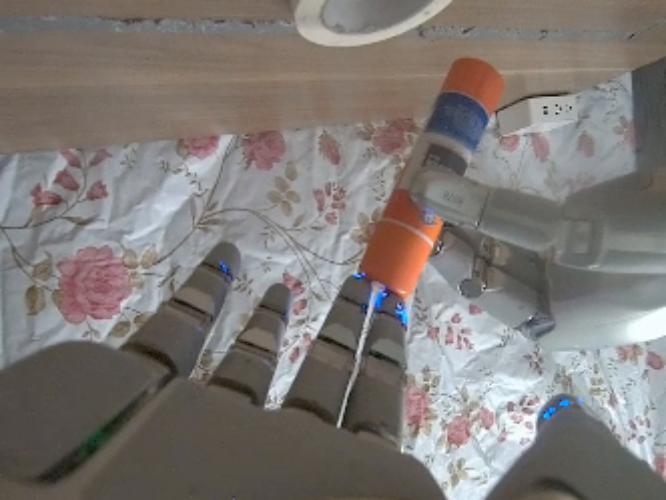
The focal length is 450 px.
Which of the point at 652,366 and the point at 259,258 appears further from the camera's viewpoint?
the point at 652,366

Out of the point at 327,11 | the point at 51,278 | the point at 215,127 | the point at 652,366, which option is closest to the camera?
the point at 327,11

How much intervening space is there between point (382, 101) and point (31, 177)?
1.384 feet

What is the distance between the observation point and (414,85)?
1.898 ft

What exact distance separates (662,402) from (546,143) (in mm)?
578

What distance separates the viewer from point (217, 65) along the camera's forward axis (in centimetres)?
40.2

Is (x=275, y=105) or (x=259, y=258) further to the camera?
(x=259, y=258)

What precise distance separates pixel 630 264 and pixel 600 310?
0.044m

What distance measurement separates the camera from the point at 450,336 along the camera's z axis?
27.70 inches

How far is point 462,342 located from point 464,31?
0.429m

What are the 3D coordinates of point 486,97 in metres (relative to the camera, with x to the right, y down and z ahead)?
(0.068, -0.061, 0.204)

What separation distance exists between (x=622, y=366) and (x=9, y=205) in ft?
3.494

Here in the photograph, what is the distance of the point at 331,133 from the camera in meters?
0.676

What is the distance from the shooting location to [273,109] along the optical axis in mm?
547

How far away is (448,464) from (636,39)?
612 mm

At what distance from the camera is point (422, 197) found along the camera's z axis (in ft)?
0.633

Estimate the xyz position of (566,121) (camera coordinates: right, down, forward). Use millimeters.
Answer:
(439, -217, 862)

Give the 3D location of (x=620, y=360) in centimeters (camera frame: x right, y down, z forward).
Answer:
(59.6, 21.3, 89.8)

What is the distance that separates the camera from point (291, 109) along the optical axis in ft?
1.846

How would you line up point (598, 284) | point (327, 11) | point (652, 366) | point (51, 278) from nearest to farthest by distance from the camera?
point (598, 284) → point (327, 11) → point (51, 278) → point (652, 366)

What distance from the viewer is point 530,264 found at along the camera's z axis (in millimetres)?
235

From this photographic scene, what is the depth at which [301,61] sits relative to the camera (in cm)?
43.3

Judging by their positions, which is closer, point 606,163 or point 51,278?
point 51,278
